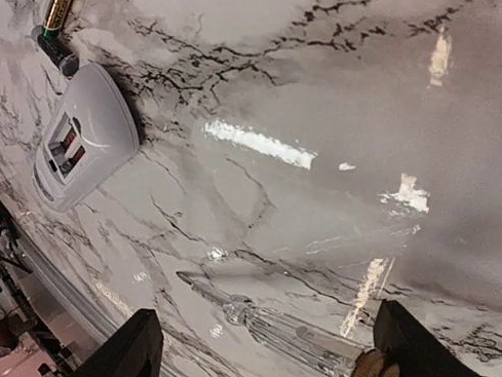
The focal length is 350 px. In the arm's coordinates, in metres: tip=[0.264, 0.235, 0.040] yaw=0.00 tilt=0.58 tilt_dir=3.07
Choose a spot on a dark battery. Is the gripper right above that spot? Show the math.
Dark battery: pixel (60, 54)
Going straight down, the gripper lands at: (318, 261)
Offset right in the picture: about -0.139 m
Offset up in the picture: about 0.065 m
Picture right, in the arm's axes = (cos(yaw), sin(yaw)) = (cos(0.00), sin(0.00)) = (1.000, 0.000)
Picture up, in the arm's axes = (-sin(yaw), cos(yaw)) = (0.000, 1.000)
Move = offset right * picture right + offset up * picture up = -0.139 * (1.000, 0.000) + 0.065 * (0.000, 1.000) = (-0.139, 0.065) m
Target = tip + move = (0.264, 0.235) + (-0.139, 0.065) = (0.125, 0.300) m
Length of the move = sqrt((-0.139)^2 + 0.065^2) = 0.153 m
Lined up (within 0.02 m)? 0.153 >= 0.02, so no
